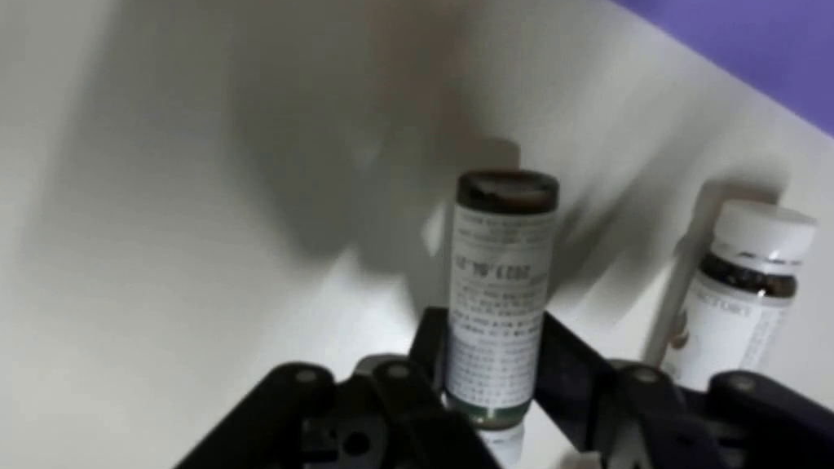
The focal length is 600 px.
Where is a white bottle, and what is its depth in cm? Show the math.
Position in the image: (501, 284)
Edge pixels: (449, 312), (542, 322)
Apparent size = √((542 - 449)² + (322 - 312)²) = 94 px
True size ≈ 2.3 cm
Distance = focal length × true size / apparent size = 600 × 2.3 / 94 = 14.7 cm
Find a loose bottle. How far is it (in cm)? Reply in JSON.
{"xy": [727, 329], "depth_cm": 15.8}
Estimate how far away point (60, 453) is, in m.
0.20
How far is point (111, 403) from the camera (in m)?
0.19
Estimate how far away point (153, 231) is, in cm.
17.0
